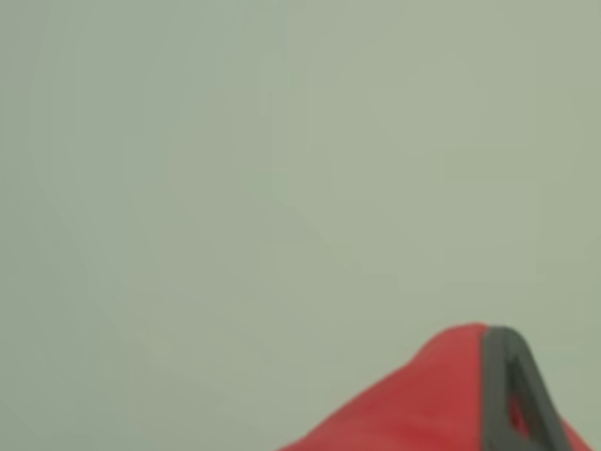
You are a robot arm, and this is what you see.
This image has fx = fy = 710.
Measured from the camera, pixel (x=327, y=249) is 50.4 cm away.
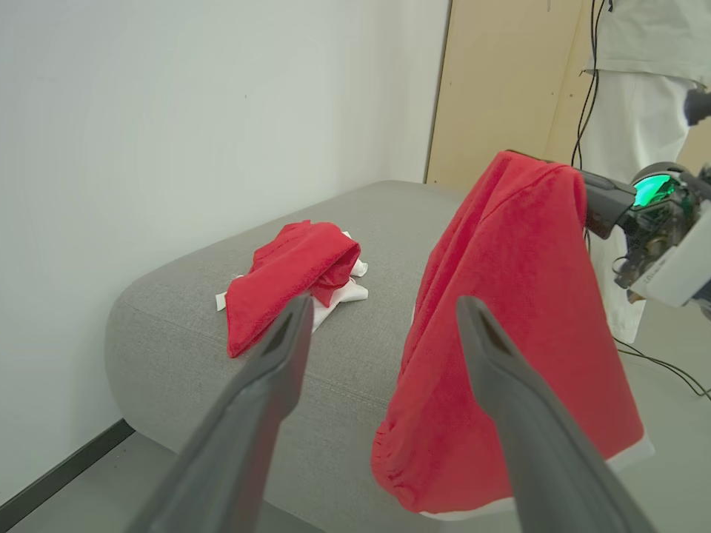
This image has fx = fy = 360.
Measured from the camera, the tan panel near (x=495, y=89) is 143.7 cm away.
